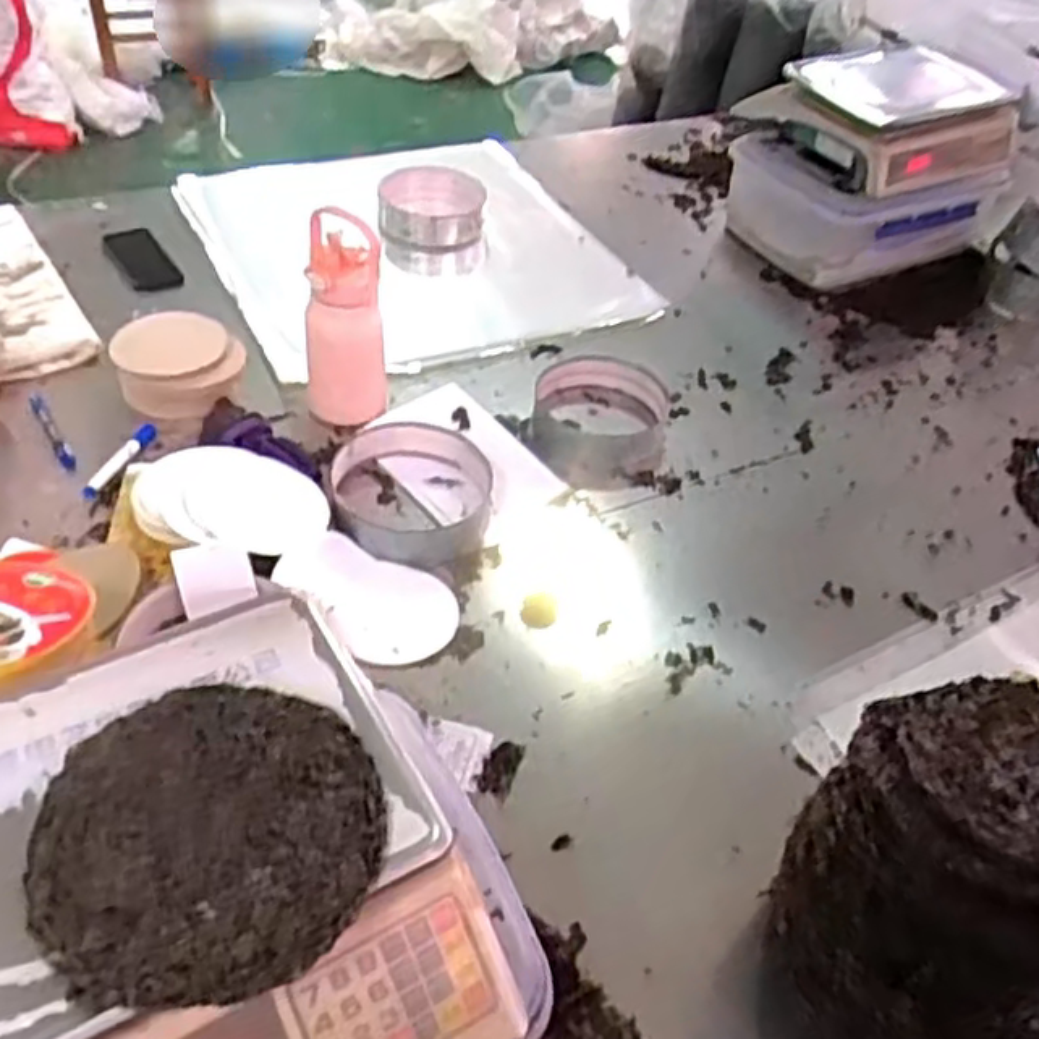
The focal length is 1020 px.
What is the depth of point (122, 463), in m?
1.191
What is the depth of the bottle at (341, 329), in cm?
123.9
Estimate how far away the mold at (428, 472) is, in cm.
118.7
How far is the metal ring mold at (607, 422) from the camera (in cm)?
135.9
